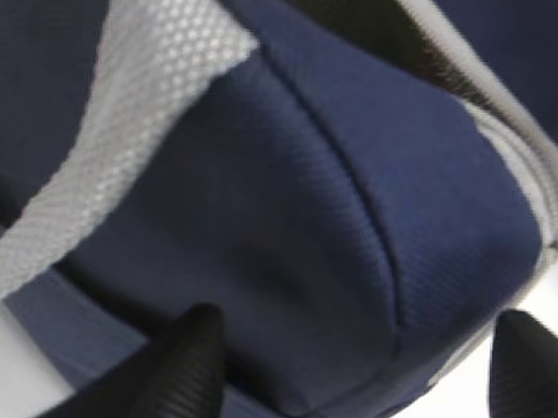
- gripper centering move for the bag @ column 328, row 132 (centimeters): left 0.5 and up 5.2
- the bag @ column 328, row 132 camera distance (centimeters): 8.6
